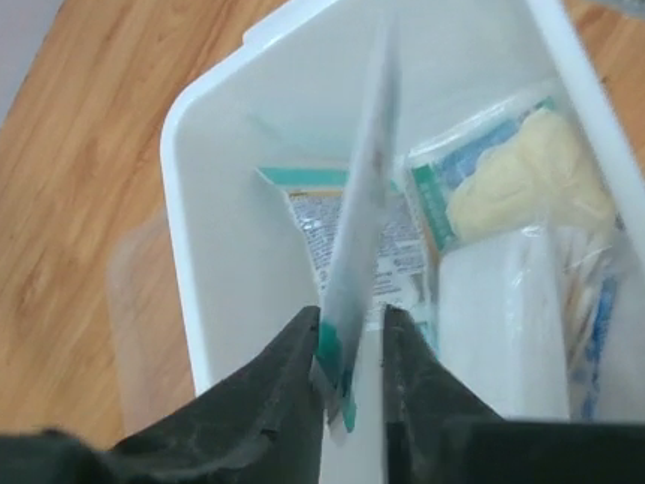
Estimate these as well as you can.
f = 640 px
pixel (306, 99) observed depth (centimetres) ... 28.4
pixel (168, 0) distance from lens (centimetres) ... 49.7
pixel (590, 357) camera depth (centimetres) ... 26.7
estimated 3D distance, pixel (144, 116) to pixel (168, 0) (centimetres) ... 9.1
sensor-to-pixel (280, 14) distance (centimetres) ... 25.0
